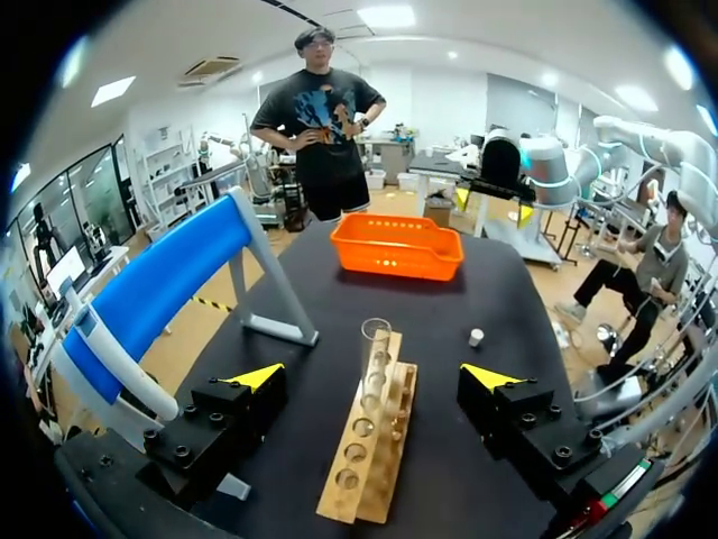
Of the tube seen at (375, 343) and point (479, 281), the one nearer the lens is the tube seen at (375, 343).
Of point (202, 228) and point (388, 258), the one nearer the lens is point (202, 228).
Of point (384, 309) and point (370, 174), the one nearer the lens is point (384, 309).
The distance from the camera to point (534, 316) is 43 centimeters.
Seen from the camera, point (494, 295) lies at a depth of 49 centimeters.
